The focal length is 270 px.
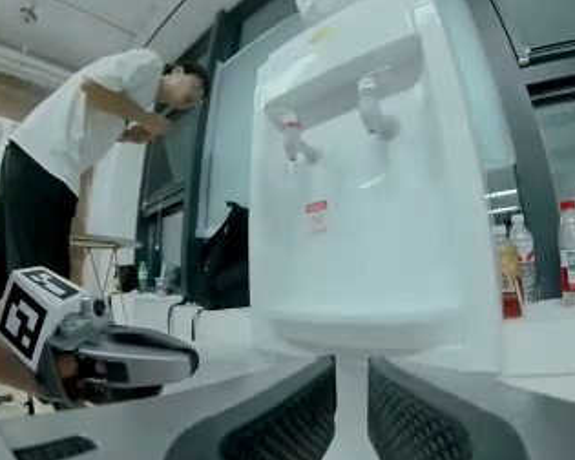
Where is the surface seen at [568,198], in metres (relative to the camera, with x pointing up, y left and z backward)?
(0.086, -0.810, -0.545)

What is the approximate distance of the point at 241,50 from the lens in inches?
72.05

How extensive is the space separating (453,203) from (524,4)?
111.2cm

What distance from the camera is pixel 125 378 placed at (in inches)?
8.53

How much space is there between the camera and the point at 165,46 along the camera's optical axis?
245.6 cm

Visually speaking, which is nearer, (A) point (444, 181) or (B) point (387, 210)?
(A) point (444, 181)

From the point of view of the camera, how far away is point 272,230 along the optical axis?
1.277ft

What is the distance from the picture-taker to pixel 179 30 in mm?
2265

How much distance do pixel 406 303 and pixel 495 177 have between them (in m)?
0.701

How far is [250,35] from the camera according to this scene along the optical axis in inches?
74.82

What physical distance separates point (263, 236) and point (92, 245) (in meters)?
1.222

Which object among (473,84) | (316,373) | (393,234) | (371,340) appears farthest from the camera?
(473,84)

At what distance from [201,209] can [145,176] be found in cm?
113.1

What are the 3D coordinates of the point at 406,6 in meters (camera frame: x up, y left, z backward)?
(0.291, -0.141, -0.270)

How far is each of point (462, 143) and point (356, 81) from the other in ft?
0.601

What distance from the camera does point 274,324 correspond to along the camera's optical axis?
1.080 ft

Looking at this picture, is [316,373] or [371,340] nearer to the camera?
[316,373]

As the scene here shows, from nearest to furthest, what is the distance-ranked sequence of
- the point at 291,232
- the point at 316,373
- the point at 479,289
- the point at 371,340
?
the point at 316,373 → the point at 479,289 → the point at 371,340 → the point at 291,232

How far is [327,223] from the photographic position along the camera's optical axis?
34.6cm

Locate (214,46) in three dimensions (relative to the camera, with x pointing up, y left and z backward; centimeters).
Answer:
(143.8, 63.3, -196.3)

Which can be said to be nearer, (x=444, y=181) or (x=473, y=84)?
(x=444, y=181)

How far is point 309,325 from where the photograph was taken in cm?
27.8

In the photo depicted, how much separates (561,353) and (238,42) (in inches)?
101.68
